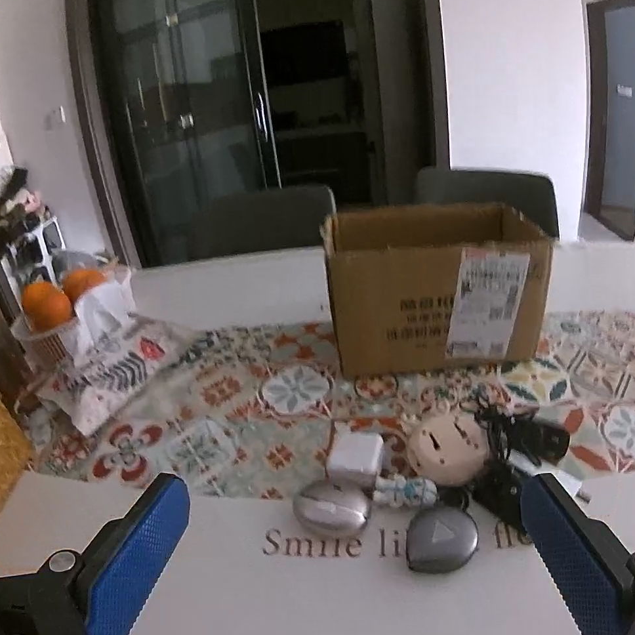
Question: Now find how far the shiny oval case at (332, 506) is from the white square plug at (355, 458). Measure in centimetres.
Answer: 5.1 centimetres

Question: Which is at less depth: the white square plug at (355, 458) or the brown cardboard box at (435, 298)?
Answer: the white square plug

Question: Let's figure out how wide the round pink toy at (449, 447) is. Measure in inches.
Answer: 2.8 inches

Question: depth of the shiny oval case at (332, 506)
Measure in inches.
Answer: 11.8 inches

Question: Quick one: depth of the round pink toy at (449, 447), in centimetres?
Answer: 33.0 centimetres

